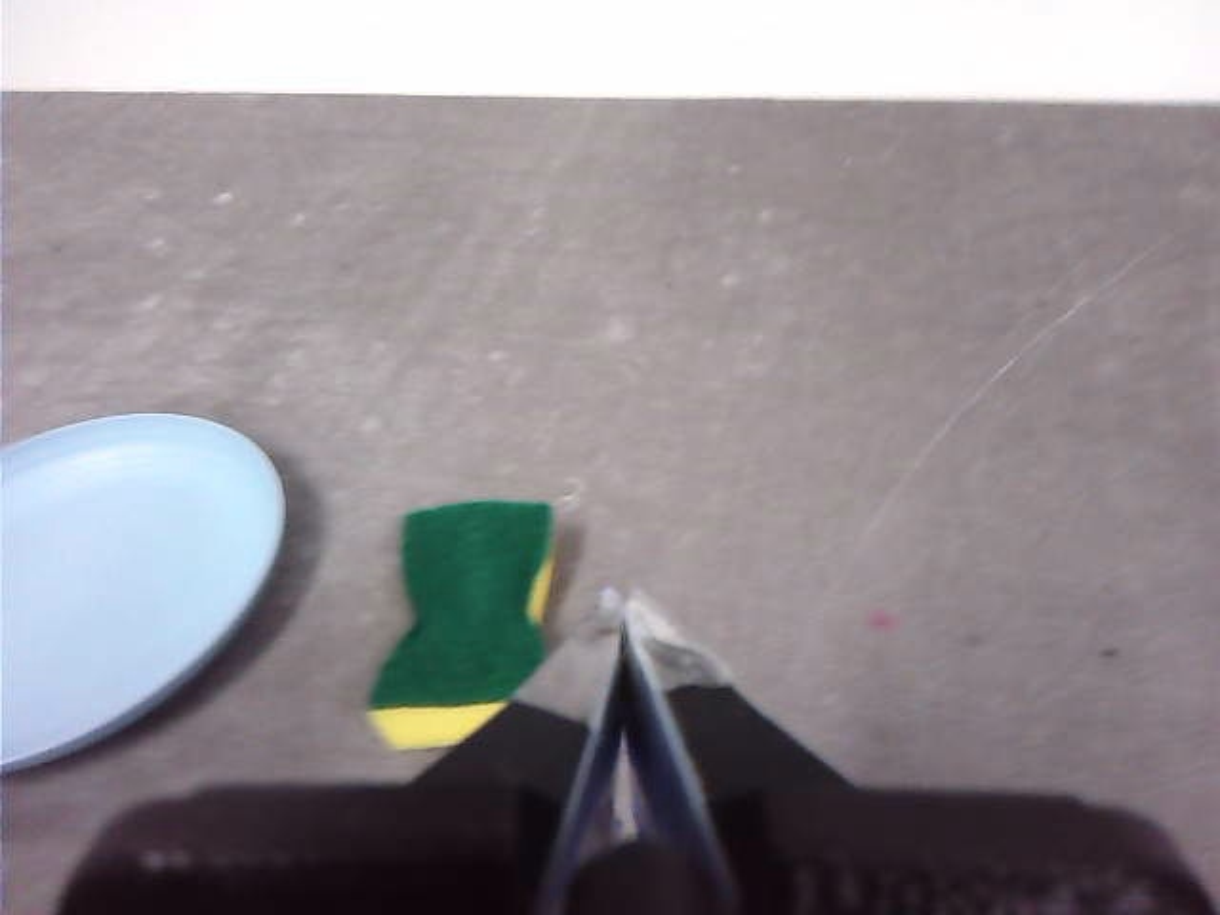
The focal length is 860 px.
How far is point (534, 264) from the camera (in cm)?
59.0
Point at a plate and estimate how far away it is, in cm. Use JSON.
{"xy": [113, 561], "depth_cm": 41.5}
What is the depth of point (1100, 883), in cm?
5.3
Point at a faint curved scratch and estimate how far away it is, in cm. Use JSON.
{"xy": [1087, 298], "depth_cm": 52.4}
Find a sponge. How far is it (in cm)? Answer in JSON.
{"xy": [466, 609], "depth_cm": 34.6}
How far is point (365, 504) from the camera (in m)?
0.44
